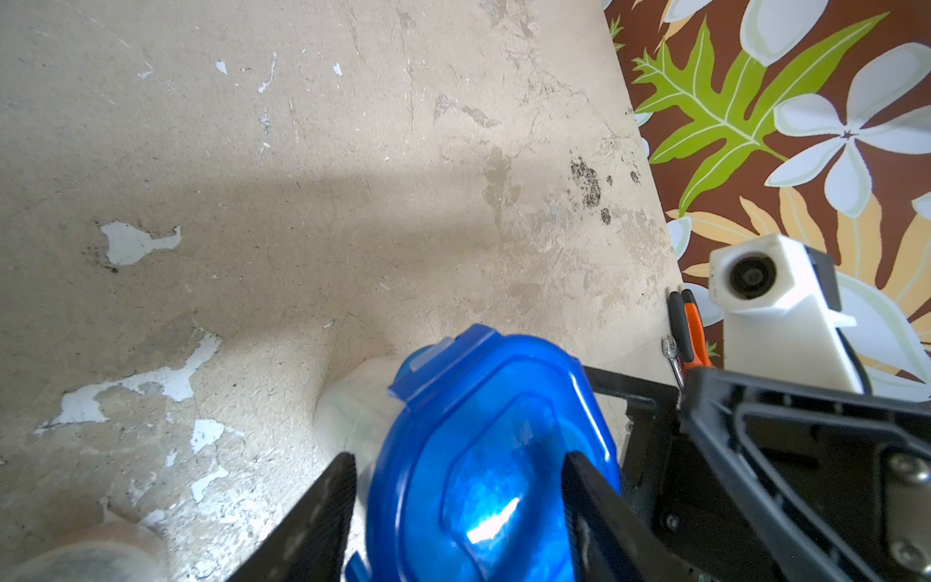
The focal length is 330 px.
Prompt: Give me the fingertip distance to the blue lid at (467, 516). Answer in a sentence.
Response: It measures 1.1 cm.

